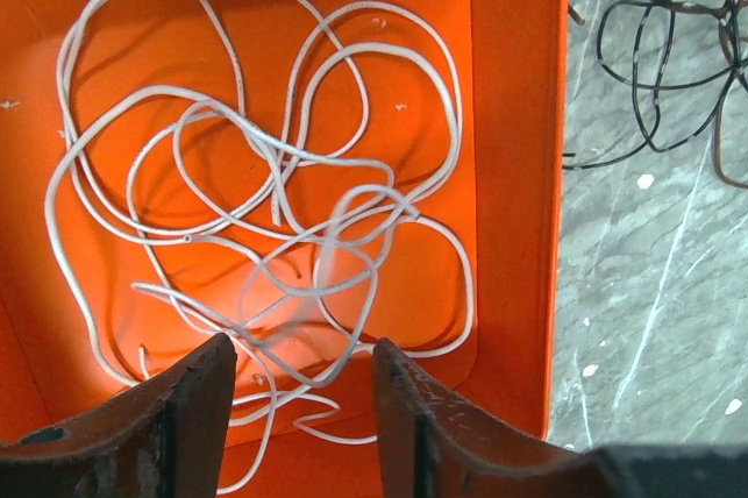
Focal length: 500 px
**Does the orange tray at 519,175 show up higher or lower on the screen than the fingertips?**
Higher

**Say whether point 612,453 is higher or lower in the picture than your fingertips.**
Lower

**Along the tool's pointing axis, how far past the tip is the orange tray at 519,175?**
Approx. 0.051 m

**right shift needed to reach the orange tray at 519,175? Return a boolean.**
True

